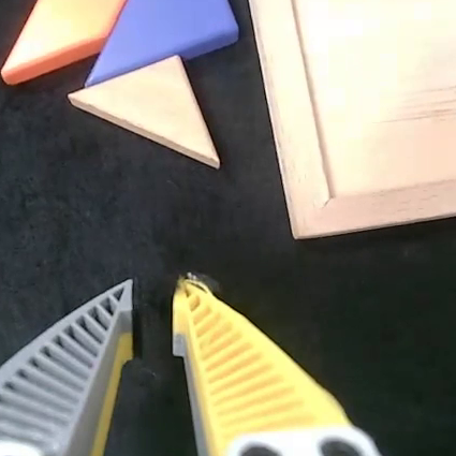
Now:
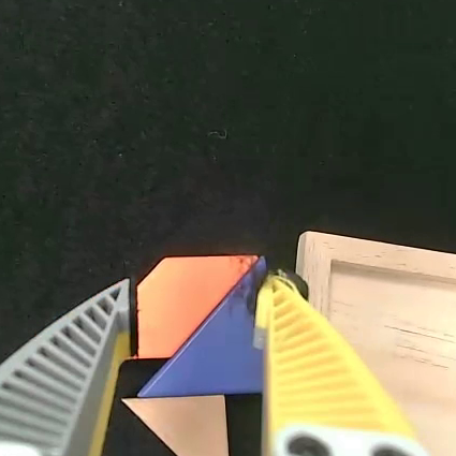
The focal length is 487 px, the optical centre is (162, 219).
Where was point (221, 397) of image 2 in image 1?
[177, 59]
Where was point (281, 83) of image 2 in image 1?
out of view
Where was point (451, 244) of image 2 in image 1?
out of view
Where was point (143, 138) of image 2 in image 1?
out of view
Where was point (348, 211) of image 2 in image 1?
out of view
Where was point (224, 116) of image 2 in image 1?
out of view
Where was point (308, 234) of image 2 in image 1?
out of view
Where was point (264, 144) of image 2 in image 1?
out of view
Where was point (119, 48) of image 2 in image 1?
out of view
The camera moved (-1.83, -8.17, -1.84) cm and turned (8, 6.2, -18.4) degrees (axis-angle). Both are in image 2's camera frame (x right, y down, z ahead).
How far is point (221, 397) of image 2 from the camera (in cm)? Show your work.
Match in image 1: (177, 59)
Lens distortion: small
Without the rotation = (177, 59) rotated by (-8, -6.2, 18.4) degrees = (163, 135)
Shift in y = 135 - 397 = -262 px
Pixels from centre = 135 - 219 = -84 px
Depth = (focal length · move down - pixels from centre · move ahead) / shift = (487 · (-8.17) - (-84) · (-1.84)) / (-262) = (-3978.79 - 154.56) / (-262) = -4133.35 / (-262) = 15.8 cm
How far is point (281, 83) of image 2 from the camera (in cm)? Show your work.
Match in image 1: out of view, so can't triangulate
Estimated depth ≈ 19.8 cm
